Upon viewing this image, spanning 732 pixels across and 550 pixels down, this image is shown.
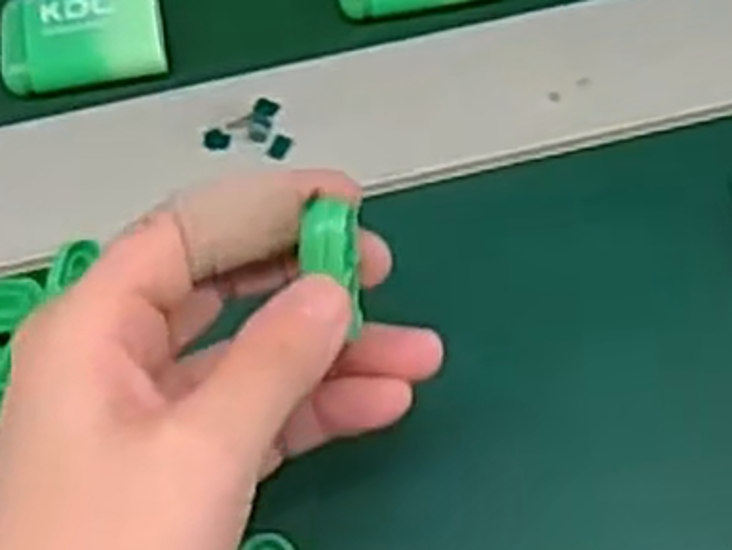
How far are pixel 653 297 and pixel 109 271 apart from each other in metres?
0.177

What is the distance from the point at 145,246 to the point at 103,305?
1.8 centimetres

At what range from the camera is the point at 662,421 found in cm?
38.1

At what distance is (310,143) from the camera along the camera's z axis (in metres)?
0.414

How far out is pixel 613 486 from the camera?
1.239 feet

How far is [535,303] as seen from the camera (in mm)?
399

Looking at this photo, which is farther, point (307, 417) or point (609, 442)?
point (609, 442)

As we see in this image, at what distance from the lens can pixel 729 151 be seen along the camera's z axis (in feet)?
1.317

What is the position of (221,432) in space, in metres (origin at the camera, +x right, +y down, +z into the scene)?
(-0.027, 0.030, 0.258)

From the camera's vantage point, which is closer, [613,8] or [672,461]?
[672,461]

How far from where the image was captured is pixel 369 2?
43.5 cm

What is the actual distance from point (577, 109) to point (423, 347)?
13.6 cm

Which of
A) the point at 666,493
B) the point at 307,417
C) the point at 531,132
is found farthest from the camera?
the point at 531,132

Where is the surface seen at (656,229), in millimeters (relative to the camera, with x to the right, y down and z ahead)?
(86, -13, 400)

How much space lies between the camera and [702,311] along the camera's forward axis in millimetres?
389

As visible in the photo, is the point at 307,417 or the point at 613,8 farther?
the point at 613,8

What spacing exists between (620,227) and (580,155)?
0.026m

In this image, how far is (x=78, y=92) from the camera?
0.427 meters

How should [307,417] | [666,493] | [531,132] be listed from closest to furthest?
1. [307,417]
2. [666,493]
3. [531,132]

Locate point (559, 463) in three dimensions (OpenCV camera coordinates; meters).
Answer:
(0.055, 0.053, 0.383)

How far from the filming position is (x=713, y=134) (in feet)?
1.327

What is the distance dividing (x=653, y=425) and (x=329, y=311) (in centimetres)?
13.2

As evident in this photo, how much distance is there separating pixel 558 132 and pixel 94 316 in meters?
0.187
